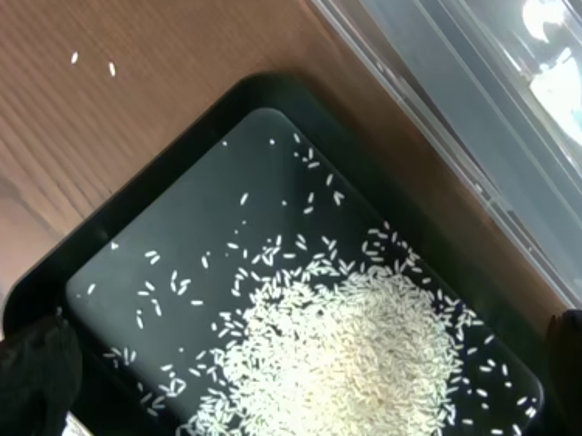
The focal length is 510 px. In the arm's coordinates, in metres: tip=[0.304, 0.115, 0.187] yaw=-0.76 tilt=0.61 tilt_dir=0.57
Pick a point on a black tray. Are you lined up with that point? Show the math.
Black tray: at (110, 411)
Going straight down, the gripper lands at: (251, 266)
Error right in the image ≈ -0.071 m
Error up in the image ≈ -0.076 m
Image right, in the arm's axes = (cos(yaw), sin(yaw)) = (cos(-0.76), sin(-0.76)) = (0.725, -0.689)
Image up, in the arm's axes = (-sin(yaw), cos(yaw)) = (0.689, 0.725)
Move = error right · image right + error up · image up = -0.071 · (0.725, -0.689) + (-0.076) · (0.689, 0.725) = (-0.104, -0.006) m
Target = tip + move = (0.304, 0.115) + (-0.104, -0.006) = (0.200, 0.109) m
Length of the move = √((-0.104)² + (-0.006)²) = 0.104 m
Lined up (within 0.02 m)? 0.104 ≥ 0.02, so no
